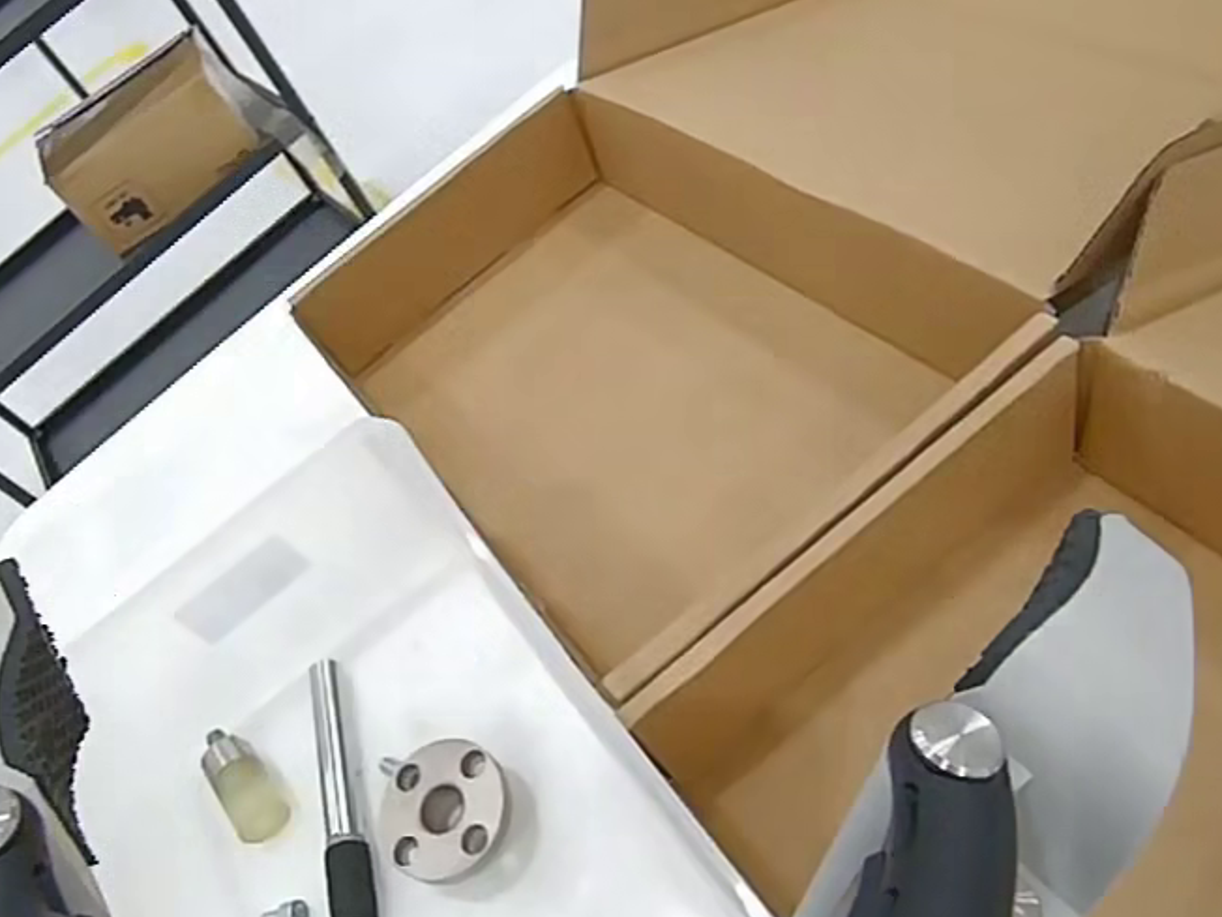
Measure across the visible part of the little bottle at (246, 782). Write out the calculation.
True size ~ 5.7 cm
Edge pixels: (220, 729), (274, 838)
Size in pixels = sqrt((274 - 220)**2 + (838 - 729)**2) = 122 px
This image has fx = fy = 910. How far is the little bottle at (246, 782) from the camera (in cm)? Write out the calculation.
Distance from the camera = focal length * true size / size in pixels = 910 * 5.7 / 122 = 42.5 cm
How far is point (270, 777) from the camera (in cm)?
43.1
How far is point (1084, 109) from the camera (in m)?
0.401
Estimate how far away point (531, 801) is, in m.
0.375
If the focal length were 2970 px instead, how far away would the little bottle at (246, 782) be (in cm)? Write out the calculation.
Distance from the camera = focal length * true size / size in pixels = 2970 * 5.7 / 122 = 138.8 cm
